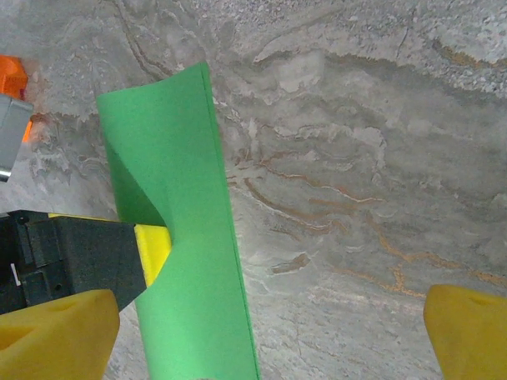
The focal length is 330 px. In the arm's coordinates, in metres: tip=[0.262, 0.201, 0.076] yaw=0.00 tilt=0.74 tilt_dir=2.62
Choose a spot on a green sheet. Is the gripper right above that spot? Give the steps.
Green sheet: pixel (160, 127)
Spot straight below the gripper: (358, 249)
Gap right in the picture ≈ -0.131 m
Gap up in the picture ≈ 0.059 m
Picture right, in the arm's axes = (cos(yaw), sin(yaw)) = (cos(0.00), sin(0.00)) = (1.000, 0.000)
Picture up, in the arm's axes = (-sin(yaw), cos(yaw)) = (0.000, 1.000)
Move = gap right × picture right + gap up × picture up = -0.131 × (1.000, 0.000) + 0.059 × (0.000, 1.000) = (-0.131, 0.059) m
Goal = tip + move = (0.262, 0.201) + (-0.131, 0.059) = (0.131, 0.260) m
Distance to move = √((-0.131)² + 0.059²) = 0.144 m
Lined up (within 0.02 m)? 0.144 ≥ 0.02, so no
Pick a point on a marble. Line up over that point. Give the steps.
Marble: pixel (375, 101)
Spot straight below the gripper: (358, 249)
Gap right in the picture ≈ 0.008 m
Gap up in the picture ≈ 0.062 m
Picture right, in the arm's axes = (cos(yaw), sin(yaw)) = (cos(0.00), sin(0.00)) = (1.000, 0.000)
Picture up, in the arm's axes = (-sin(yaw), cos(yaw)) = (0.000, 1.000)
Move = gap right × picture right + gap up × picture up = 0.008 × (1.000, 0.000) + 0.062 × (0.000, 1.000) = (0.008, 0.062) m
Goal = tip + move = (0.262, 0.201) + (0.008, 0.062) = (0.270, 0.263) m
Distance to move = √(0.008² + 0.062²) = 0.063 m
Lined up to begin with (within 0.02 m)? 0.063 ≥ 0.02, so no
